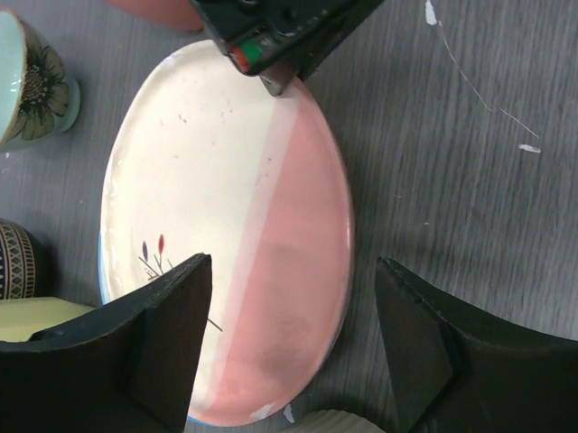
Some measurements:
Point <327, 250> is how far from the camera?
Answer:
~17.7cm
Checking: how far is point <189, 376> from my camera right now?
Answer:
~12.0cm
Quick check: how far is point <286, 359> from point <327, 250>?
Answer:
~5.8cm
Given point <34, 107> and point <286, 359>, return the one closer to the camera.
Answer:
point <286, 359>
Point <305, 59> is it farther from camera than point <23, 25>? (Y/N)
Answer:
N
What depth would a depth sensor at the camera report for point <300, 118>?
Answer:
~19.0cm
